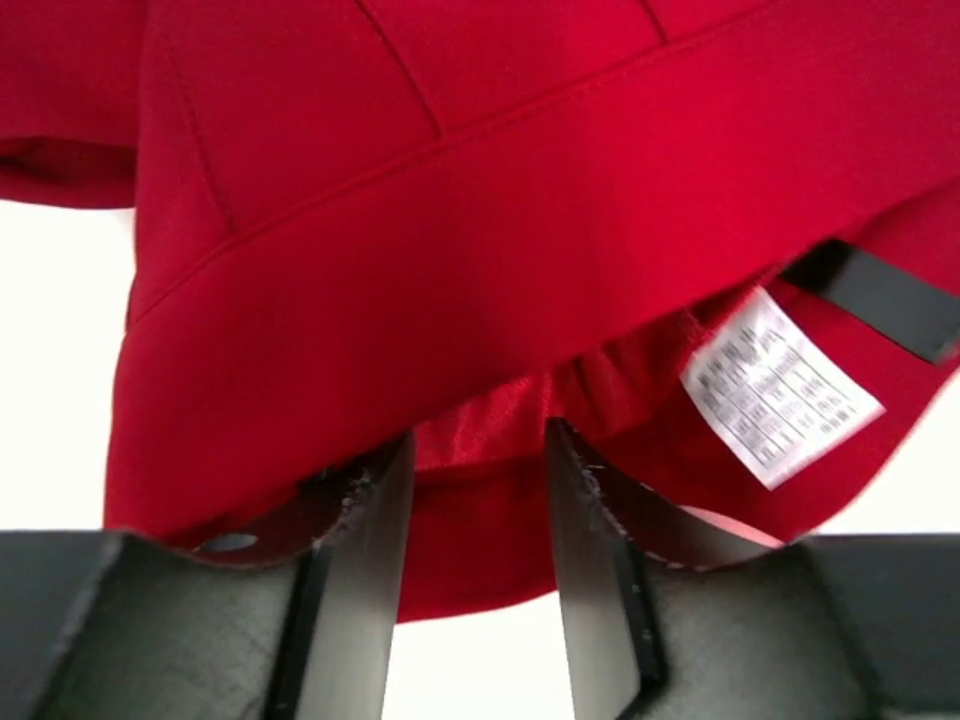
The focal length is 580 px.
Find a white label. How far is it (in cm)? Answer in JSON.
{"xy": [777, 389], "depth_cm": 10.9}
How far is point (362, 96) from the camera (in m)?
0.091
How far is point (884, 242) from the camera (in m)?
0.099
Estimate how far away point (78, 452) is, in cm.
16.7
